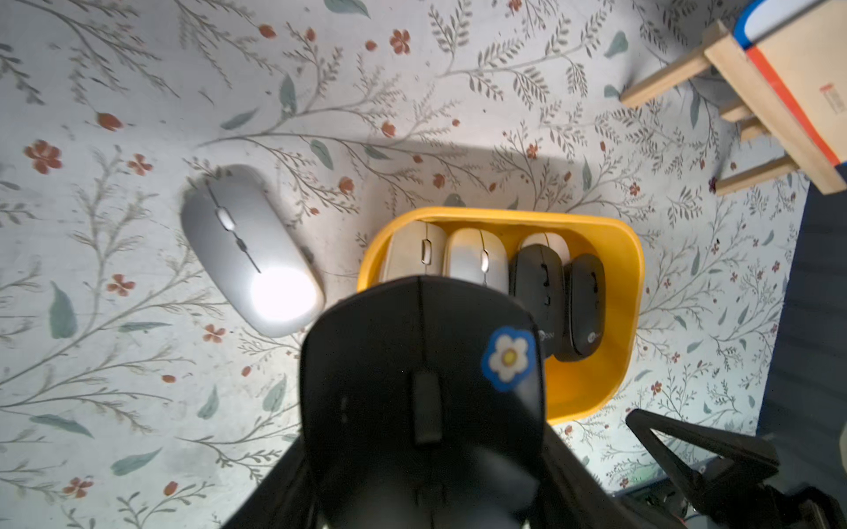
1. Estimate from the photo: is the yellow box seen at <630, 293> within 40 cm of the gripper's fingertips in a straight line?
Yes.
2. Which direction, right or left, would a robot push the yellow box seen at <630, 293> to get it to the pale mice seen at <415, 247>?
Left.
